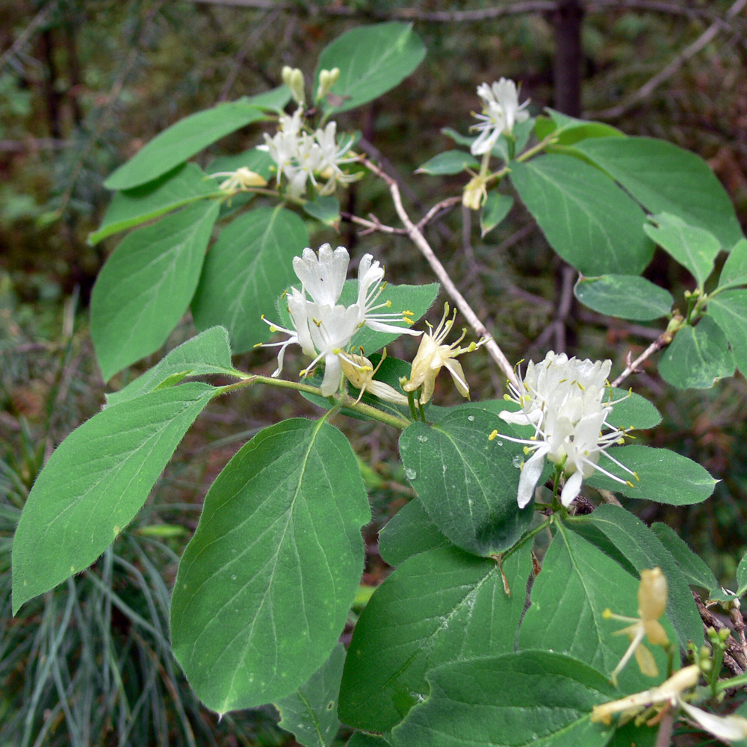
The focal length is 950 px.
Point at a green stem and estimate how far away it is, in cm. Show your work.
Pixel: (316, 390)
Opposite edges: (219, 387), (408, 421)
Apparent size = √((408 - 219)² + (421 - 387)²) = 192 px
True size ≈ 3.4 cm
Depth = focal length · true size / apparent size = 950 · 3.4 / 192 = 16.8 cm
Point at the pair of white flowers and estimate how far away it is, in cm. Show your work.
Pixel: (564, 421)
Opposite edges: (564, 354), (564, 505)
Apparent size = 505 - 354 = 151 px
True size ≈ 2.5 cm
Depth = focal length · true size / apparent size = 950 · 2.5 / 151 = 15.7 cm
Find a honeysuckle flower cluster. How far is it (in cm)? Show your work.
Pixel: (331, 315)
Opposite edges: (322, 393), (346, 249)
Apparent size = √((346 - 322)² + (393 - 249)²) = 146 px
True size ≈ 2.5 cm
Depth = focal length · true size / apparent size = 950 · 2.5 / 146 = 16.3 cm
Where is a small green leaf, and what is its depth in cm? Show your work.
Pixel: (270, 566)
Opposite edges: (219, 712), (320, 420)
Apparent size = √((320 - 219)² + (712 - 420)²) = 309 px
True size ≈ 4.7 cm
Depth = focal length · true size / apparent size = 950 · 4.7 / 309 = 14.4 cm
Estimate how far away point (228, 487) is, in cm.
15.1
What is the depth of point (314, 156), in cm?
23.3
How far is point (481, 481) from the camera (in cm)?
15.1
